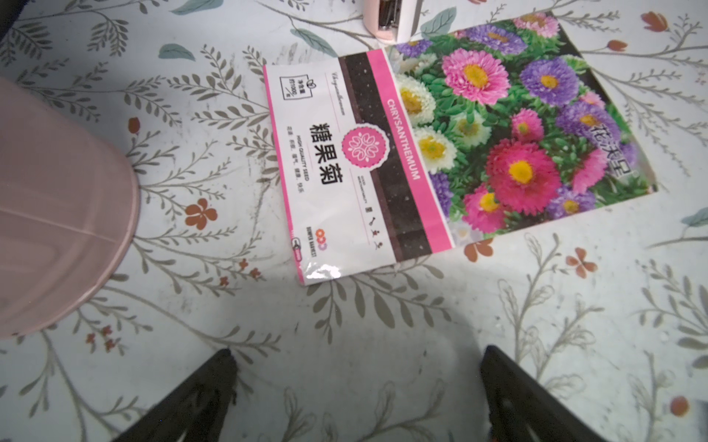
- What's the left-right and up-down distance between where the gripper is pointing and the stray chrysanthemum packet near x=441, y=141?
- 1.6 inches right and 2.6 inches up.
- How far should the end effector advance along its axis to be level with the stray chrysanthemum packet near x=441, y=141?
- Around 2.3 inches.
